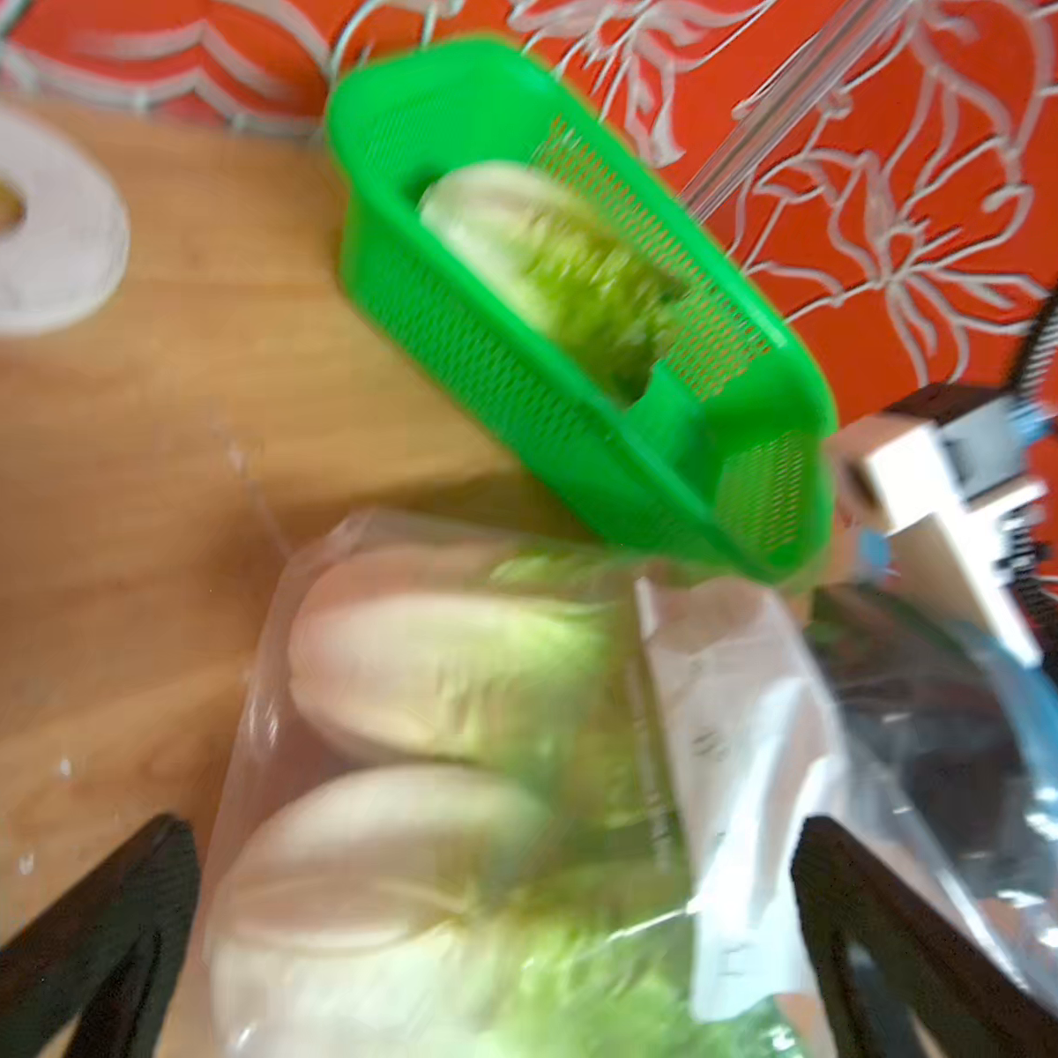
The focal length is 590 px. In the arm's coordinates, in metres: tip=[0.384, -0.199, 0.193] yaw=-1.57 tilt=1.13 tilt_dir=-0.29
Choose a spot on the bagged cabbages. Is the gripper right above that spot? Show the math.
Bagged cabbages: at (432, 659)
Where the gripper would land: (250, 892)
Offset right in the image ≈ 0.028 m
Offset up in the image ≈ 0.064 m
Image right, in the arm's axes = (cos(yaw), sin(yaw)) = (cos(-1.57), sin(-1.57)) = (0.001, -1.000)
Image up, in the arm's axes = (-sin(yaw), cos(yaw)) = (1.000, 0.001)
Move = offset right * image right + offset up * image up = 0.028 * (0.001, -1.000) + 0.064 * (1.000, 0.001) = (0.064, -0.028) m
Goal = tip + move = (0.384, -0.199) + (0.064, -0.028) = (0.448, -0.227) m
Length of the move = sqrt(0.064^2 + (-0.028)^2) = 0.070 m
Lined up (within 0.02 m)? 0.070 >= 0.02, so no
